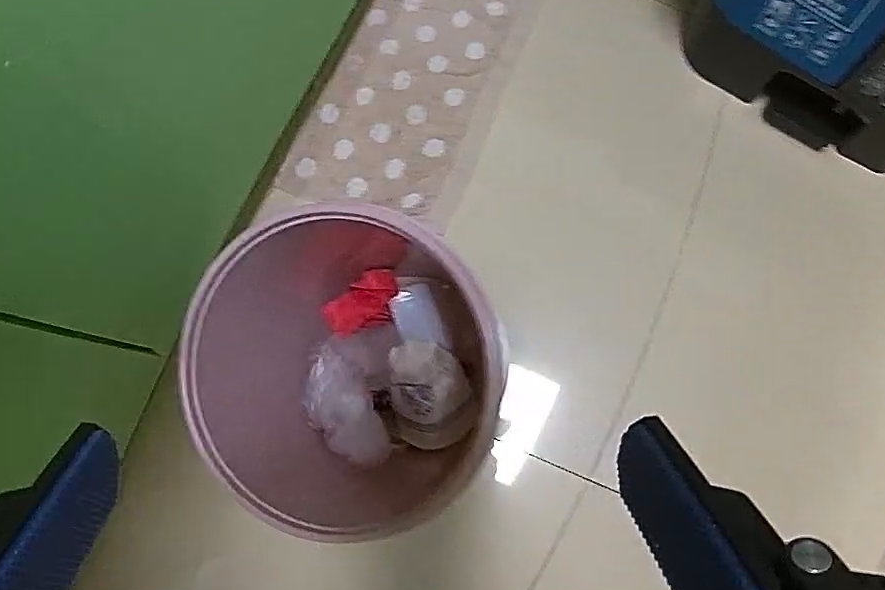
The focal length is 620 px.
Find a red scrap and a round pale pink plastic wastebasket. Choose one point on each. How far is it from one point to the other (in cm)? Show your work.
Red scrap: at (360, 301), depth: about 52.4 cm
Round pale pink plastic wastebasket: at (335, 501), depth: about 41.1 cm
Difference in the image plane: about 13.6 cm
Depth difference = 52.4 - 41.1 = 11.3 cm
Distance = sqrt(difference in the image plane^2 + depth difference^2) = sqrt(13.6^2 + 11.3^2) = 17.7 cm
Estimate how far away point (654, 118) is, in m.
0.665
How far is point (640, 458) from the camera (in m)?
0.099
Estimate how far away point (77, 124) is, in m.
0.379
